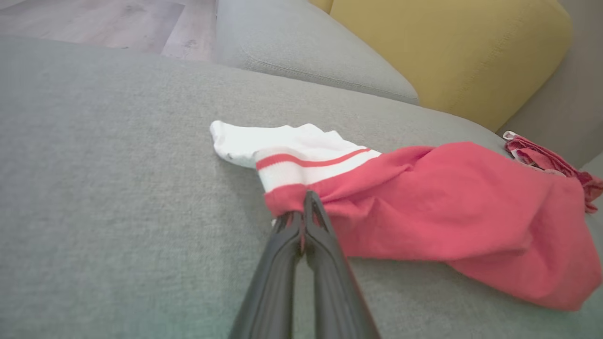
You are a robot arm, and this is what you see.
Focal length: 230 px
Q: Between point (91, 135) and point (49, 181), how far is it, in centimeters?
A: 4.3 cm
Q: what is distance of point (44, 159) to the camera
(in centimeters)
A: 12.8 cm
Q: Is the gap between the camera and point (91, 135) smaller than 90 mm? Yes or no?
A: no
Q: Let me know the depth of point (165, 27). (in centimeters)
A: 131.2 cm
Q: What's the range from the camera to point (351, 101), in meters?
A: 0.333 m
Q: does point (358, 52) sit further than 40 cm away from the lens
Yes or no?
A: yes
